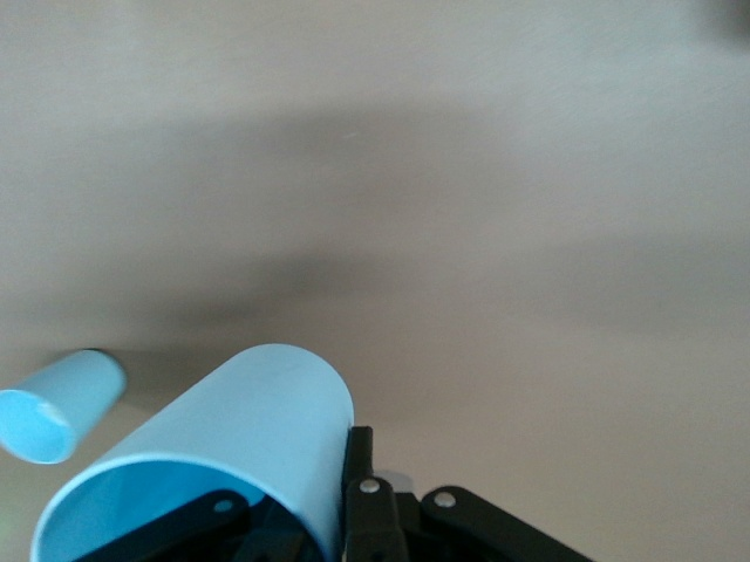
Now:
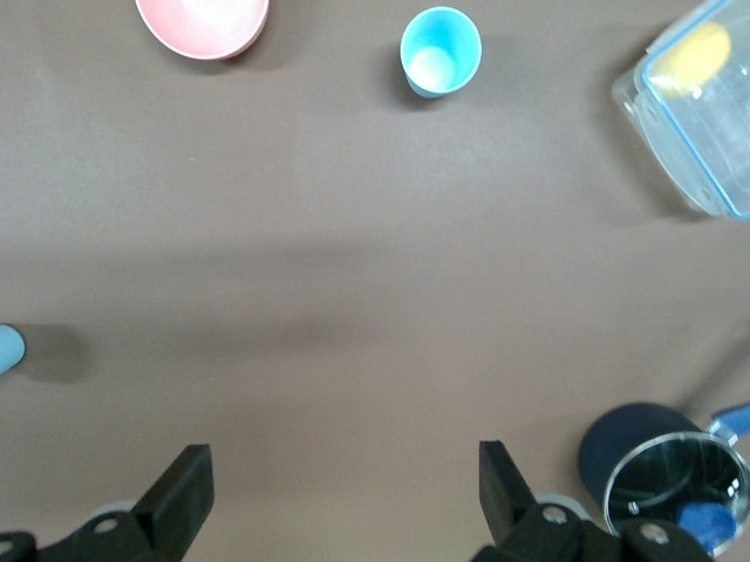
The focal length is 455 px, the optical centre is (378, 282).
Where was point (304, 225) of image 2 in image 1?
[522, 249]
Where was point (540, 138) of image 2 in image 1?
out of view
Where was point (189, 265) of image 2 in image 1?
[336, 297]
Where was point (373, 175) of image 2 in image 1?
[659, 171]
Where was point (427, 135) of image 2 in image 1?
out of view
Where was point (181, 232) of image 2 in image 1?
[326, 250]
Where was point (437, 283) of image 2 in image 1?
[732, 348]
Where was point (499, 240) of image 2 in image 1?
out of view
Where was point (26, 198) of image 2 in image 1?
[107, 194]
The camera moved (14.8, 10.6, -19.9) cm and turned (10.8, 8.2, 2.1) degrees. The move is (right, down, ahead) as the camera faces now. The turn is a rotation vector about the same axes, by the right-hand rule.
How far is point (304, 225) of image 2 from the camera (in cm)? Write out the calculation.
In image 1: (522, 249)
Lens distortion: small
Without the rotation = (522, 249) rotated by (-10.8, -8.2, -2.1) degrees = (453, 331)
Disparity in x = 453 - 304 = 149 px
Pixels from centre = 453 - 378 = 75 px
Depth = (focal length * move right - pixels from centre * move ahead) / disparity = (455 * 14.8 - 75 * (-19.9)) / 149 = (6734 - (-1492.5)) / 149 = 8226.5 / 149 = 55.2 cm
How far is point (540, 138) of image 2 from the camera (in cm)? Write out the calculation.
In image 1: out of view, so can't triangulate
Estimated depth ~ 52.5 cm
